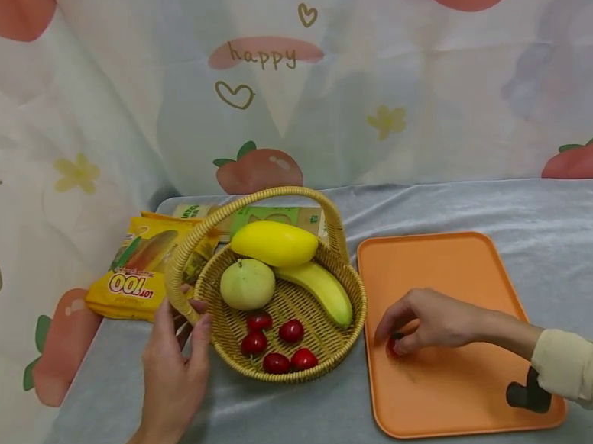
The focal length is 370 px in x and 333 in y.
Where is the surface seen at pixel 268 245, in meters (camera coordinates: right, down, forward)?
(-0.037, 0.035, 0.514)

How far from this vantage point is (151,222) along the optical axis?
0.60 metres

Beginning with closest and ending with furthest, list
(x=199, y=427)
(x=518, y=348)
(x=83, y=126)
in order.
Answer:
(x=518, y=348), (x=199, y=427), (x=83, y=126)

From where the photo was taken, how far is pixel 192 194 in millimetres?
740

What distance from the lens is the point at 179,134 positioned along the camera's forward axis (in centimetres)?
64.3

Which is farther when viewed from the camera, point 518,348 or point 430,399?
point 430,399

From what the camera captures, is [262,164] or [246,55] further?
[262,164]

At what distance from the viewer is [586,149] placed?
579 mm

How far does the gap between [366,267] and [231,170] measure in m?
0.31

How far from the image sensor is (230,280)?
1.631ft

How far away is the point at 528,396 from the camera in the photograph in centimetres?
34.3

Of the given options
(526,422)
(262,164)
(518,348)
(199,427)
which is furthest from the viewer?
(262,164)

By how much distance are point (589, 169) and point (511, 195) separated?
0.16 metres

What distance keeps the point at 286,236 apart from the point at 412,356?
238 mm

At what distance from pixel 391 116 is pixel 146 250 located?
428 millimetres

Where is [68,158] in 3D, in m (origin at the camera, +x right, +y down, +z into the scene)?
(-0.317, -0.100, 0.564)

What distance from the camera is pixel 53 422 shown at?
1.611 feet

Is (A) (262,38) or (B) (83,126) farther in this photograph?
(B) (83,126)

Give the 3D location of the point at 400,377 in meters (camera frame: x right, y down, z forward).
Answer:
(0.127, 0.210, 0.447)

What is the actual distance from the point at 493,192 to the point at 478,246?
15.5 cm

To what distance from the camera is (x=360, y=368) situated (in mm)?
466

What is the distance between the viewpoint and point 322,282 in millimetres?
521

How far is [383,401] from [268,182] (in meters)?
0.44
